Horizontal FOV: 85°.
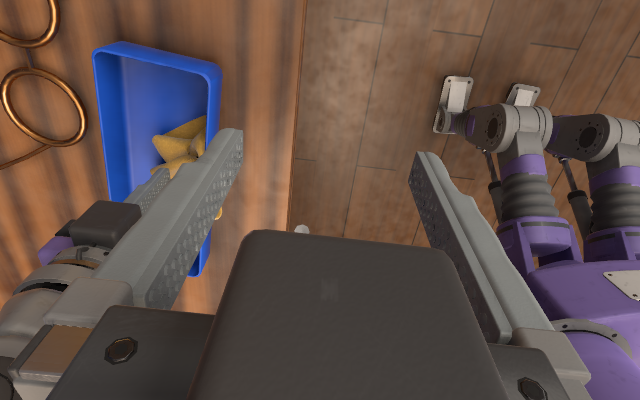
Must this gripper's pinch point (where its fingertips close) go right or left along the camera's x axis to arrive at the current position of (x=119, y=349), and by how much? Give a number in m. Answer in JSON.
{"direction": "left", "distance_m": 0.036}

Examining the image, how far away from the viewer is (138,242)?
90 mm

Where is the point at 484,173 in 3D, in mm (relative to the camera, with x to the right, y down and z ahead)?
(571, -92, 1209)

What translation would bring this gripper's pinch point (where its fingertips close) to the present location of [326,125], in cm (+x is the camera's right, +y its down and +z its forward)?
(1.7, -22.2, 96.6)

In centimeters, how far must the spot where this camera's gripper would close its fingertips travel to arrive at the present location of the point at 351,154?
103.4

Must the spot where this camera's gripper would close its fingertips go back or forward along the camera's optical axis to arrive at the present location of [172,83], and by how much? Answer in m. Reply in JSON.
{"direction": "forward", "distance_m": 0.171}

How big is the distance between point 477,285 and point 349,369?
71 millimetres

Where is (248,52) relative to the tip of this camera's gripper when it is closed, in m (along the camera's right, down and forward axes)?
(-0.070, -0.116, 0.156)

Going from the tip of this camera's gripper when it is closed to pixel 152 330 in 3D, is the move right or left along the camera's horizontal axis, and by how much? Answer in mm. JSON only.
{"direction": "left", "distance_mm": 32}

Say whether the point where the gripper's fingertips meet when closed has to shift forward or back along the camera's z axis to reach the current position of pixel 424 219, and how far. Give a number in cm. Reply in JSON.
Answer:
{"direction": "back", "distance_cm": 2.8}

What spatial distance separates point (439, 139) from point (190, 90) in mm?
963

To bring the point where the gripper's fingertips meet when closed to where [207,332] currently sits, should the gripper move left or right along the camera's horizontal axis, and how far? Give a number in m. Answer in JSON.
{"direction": "left", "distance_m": 0.023}

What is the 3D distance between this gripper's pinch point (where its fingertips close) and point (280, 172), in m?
0.229

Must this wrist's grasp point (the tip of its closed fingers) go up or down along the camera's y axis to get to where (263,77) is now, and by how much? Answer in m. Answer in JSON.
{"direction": "up", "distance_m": 0.097}

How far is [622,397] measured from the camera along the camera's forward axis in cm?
32.0

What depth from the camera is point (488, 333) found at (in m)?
0.085

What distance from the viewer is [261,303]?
0.039 m

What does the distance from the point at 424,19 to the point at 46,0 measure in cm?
89.9

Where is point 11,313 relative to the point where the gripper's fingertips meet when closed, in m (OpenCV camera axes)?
(-0.161, 0.079, 0.010)

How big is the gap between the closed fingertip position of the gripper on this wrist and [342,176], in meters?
1.072
